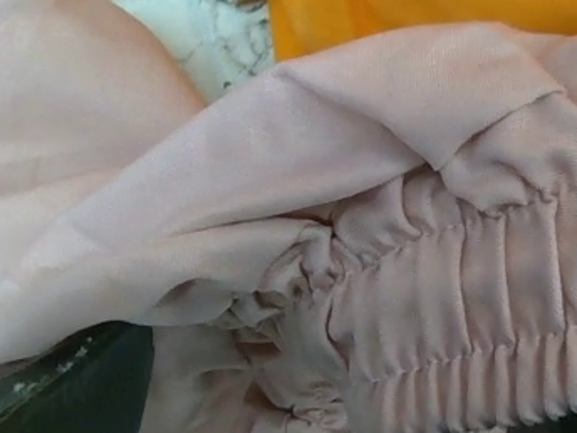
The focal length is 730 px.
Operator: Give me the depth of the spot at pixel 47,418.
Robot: Somewhere near 9.9cm.
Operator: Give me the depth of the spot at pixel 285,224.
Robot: Somewhere near 10.8cm.
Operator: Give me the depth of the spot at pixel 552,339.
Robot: Somewhere near 8.5cm.
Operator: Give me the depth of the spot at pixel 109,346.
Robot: Somewhere near 12.5cm.
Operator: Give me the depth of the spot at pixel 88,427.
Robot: Somewhere near 11.4cm.
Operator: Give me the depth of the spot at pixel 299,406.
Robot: Somewhere near 20.8cm.
